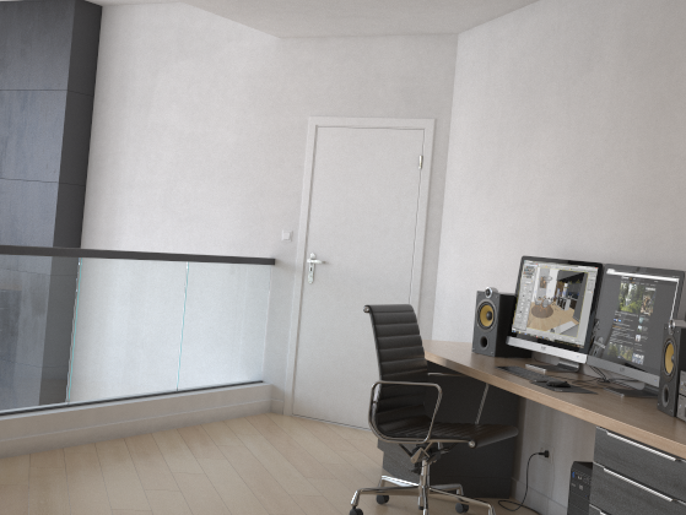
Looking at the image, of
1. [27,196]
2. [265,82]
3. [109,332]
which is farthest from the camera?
[27,196]

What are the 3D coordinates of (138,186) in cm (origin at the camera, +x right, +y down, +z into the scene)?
(-162, -56, 848)

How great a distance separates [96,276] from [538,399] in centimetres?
287

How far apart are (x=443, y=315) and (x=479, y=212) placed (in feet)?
2.60

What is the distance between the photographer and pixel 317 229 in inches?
302

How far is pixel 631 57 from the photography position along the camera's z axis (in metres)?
5.09

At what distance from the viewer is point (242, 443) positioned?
6.59 metres

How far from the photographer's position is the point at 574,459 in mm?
5314

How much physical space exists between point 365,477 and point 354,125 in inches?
103

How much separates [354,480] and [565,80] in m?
2.39

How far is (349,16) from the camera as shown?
690 centimetres

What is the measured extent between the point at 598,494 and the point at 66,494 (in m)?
2.42

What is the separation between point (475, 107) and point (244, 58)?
80.1 inches

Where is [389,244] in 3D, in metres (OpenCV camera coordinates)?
(0.31, -0.09, 7.40)

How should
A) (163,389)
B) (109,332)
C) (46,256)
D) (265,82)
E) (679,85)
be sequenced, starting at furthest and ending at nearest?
(265,82), (163,389), (109,332), (46,256), (679,85)

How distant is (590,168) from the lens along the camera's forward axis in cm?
538

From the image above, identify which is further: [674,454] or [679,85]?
[679,85]

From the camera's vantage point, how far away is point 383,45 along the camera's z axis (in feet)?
24.5

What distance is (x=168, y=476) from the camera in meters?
5.55

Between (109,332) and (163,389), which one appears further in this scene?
(163,389)

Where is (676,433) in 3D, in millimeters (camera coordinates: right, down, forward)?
(1096, 578, 3686)

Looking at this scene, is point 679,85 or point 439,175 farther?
point 439,175

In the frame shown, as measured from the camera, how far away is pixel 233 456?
618 centimetres
